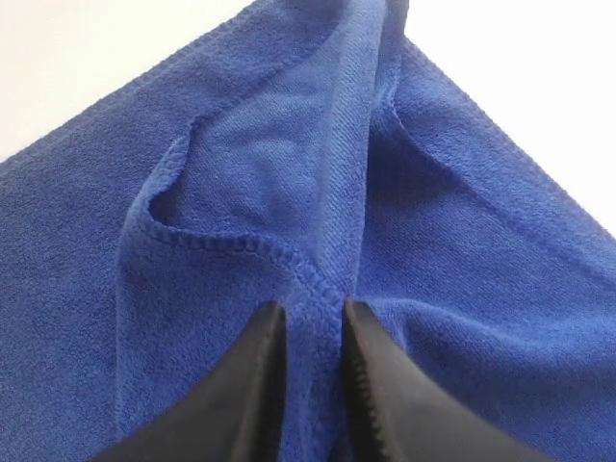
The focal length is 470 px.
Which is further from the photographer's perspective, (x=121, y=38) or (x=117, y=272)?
(x=121, y=38)

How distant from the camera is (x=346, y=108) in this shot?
181mm

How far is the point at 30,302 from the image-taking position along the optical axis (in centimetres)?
17.5

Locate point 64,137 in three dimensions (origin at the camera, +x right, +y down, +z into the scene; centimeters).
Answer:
(-9.9, -3.0, 19.7)

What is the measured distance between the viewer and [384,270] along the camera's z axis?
0.578 ft

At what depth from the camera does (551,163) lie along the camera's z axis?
207 mm

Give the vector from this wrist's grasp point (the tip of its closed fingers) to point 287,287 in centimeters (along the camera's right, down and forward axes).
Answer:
(-0.8, -0.5, 4.4)

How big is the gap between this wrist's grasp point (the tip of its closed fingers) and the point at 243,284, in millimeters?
55

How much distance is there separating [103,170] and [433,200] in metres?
0.132

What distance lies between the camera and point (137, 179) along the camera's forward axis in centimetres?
19.1

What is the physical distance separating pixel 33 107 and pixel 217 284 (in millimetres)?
117

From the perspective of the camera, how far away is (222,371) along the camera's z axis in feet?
0.282

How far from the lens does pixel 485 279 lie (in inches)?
6.94

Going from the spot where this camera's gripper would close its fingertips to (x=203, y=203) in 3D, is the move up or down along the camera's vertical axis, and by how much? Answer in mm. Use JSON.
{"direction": "up", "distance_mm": 34}

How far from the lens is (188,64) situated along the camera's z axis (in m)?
0.209

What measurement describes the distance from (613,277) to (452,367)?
0.239 ft

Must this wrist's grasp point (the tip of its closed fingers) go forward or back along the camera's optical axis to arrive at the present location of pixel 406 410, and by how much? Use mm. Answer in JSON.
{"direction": "back", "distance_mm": 44}

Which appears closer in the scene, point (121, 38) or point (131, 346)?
point (131, 346)

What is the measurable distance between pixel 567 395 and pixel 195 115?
0.558 ft

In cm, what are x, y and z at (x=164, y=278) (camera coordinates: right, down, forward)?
(-5.1, 2.5, 16.9)

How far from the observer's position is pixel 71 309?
0.573 feet

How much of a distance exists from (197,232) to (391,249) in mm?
73

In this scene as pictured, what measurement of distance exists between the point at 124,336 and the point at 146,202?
0.156 ft

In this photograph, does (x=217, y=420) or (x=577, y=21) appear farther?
(x=577, y=21)

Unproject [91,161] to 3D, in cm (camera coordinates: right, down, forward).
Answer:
(-8.7, -2.0, 19.4)

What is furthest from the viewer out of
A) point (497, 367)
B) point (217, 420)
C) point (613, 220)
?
point (613, 220)

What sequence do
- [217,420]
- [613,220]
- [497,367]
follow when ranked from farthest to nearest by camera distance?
[613,220] → [497,367] → [217,420]
